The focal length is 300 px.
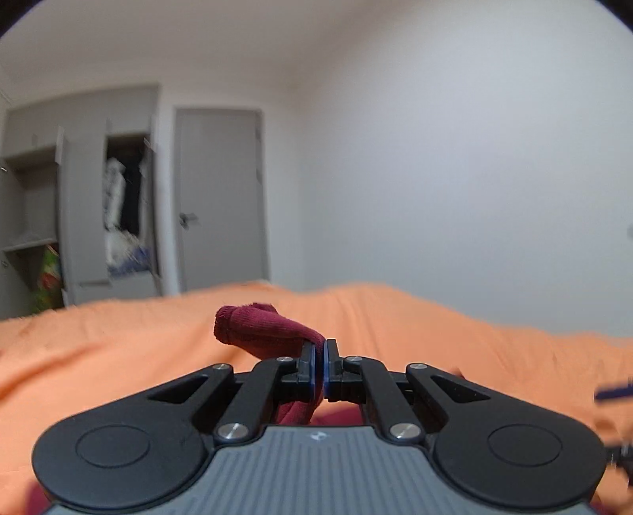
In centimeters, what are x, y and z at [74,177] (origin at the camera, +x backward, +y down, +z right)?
(-173.2, -81.7, -201.8)

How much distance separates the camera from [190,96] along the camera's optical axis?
7.035 ft

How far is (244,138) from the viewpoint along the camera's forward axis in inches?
97.52

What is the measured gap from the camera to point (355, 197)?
2096 mm

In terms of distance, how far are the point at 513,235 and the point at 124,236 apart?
2711mm

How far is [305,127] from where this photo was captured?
251.5 cm

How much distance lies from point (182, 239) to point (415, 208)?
1872mm

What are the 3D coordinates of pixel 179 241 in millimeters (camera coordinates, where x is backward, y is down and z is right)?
(-2335, -296, -1178)

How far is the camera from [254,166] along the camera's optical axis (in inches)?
101.27

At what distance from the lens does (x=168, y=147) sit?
215.3cm

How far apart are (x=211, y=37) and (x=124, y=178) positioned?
143.1 centimetres

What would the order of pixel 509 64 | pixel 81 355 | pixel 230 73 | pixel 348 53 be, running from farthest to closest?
pixel 230 73, pixel 348 53, pixel 509 64, pixel 81 355

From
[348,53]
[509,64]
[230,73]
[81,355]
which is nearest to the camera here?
[81,355]

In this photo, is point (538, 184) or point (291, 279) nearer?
point (538, 184)

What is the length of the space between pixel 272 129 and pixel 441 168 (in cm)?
180.5

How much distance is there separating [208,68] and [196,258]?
1822 mm

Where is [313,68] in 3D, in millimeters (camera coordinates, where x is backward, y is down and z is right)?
(-2224, -1888, -30)

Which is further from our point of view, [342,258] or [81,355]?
[342,258]

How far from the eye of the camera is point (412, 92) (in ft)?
4.715

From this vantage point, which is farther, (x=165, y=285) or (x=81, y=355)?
(x=165, y=285)

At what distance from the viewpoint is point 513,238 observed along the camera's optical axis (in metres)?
1.140

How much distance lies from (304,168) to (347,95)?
0.849 meters

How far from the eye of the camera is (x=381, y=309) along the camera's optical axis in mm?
527
